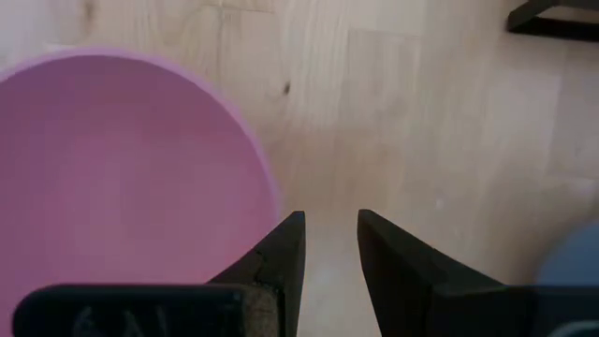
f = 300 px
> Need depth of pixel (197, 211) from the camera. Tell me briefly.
Pixel (197, 211) sits 7.7 in from the camera.
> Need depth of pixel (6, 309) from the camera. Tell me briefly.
Pixel (6, 309) sits 5.5 in from the camera.
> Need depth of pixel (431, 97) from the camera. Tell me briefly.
Pixel (431, 97) sits 7.5 in from the camera.
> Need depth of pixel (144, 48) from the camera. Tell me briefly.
Pixel (144, 48) sits 7.3 in from the camera.
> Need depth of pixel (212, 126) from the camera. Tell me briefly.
Pixel (212, 126) sits 7.5 in from the camera.
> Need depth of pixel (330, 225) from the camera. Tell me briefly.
Pixel (330, 225) sits 7.7 in from the camera.
